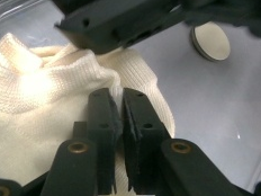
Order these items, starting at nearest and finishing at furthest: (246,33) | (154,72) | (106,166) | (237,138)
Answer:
(106,166) < (154,72) < (237,138) < (246,33)

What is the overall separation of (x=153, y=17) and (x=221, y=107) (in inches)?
4.84

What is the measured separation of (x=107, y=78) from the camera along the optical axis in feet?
0.288

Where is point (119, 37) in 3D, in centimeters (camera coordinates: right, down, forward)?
(-0.4, -2.1, 8.6)

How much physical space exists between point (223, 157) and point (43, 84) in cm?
13.8

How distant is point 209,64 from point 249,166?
0.251 feet

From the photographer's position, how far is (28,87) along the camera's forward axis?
7.4 centimetres

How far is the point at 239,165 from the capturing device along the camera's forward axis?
0.586ft

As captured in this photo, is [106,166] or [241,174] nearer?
[106,166]

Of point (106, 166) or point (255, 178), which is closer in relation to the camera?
point (106, 166)

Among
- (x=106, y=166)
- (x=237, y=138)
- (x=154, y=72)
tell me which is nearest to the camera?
(x=106, y=166)

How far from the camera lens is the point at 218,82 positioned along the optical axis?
19.4 centimetres

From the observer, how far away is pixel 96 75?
8.4 cm

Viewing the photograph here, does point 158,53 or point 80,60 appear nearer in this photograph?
point 80,60

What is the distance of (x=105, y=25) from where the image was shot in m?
0.079

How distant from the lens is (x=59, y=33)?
0.137m

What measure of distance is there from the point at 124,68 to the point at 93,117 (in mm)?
30

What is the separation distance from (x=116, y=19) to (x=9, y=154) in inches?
2.17

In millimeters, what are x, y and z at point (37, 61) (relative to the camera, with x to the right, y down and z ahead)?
(-32, -13, 81)

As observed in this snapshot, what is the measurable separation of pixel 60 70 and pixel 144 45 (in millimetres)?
99

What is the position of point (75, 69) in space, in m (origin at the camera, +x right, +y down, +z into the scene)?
(-0.018, -0.010, 0.080)

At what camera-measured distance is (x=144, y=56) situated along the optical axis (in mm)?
165

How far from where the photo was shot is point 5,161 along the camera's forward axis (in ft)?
0.239
